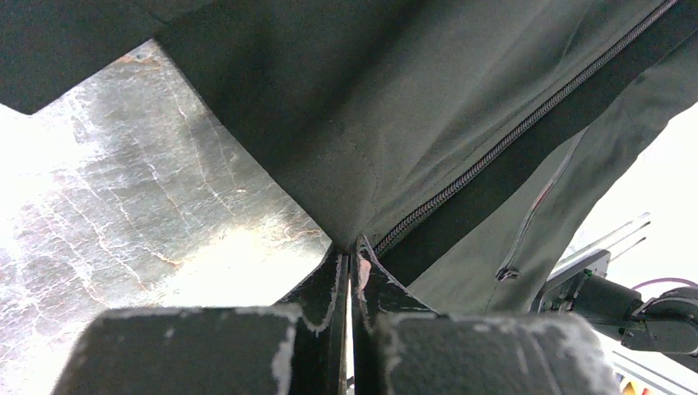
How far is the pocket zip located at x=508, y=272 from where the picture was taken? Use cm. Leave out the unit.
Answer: 34.1
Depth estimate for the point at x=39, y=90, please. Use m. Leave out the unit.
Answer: 0.106
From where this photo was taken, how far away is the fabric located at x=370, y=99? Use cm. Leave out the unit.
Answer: 16.0
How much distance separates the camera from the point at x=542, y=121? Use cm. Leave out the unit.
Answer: 25.2
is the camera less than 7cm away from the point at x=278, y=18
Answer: No
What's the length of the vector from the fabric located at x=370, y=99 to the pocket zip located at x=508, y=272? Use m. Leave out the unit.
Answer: 0.256
